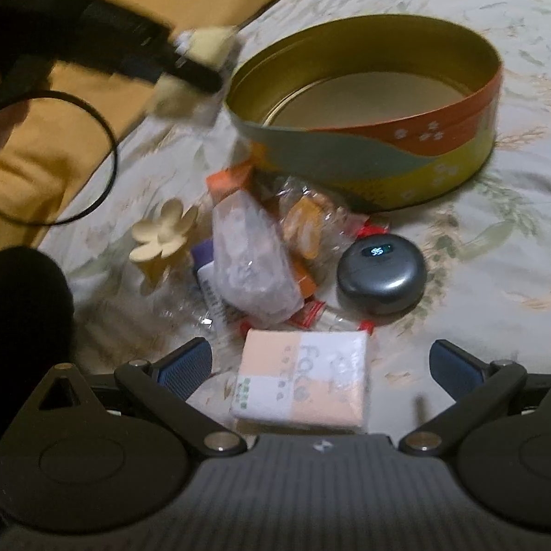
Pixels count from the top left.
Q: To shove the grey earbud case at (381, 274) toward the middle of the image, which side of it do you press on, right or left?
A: right
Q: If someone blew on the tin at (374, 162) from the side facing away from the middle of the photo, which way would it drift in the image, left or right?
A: left
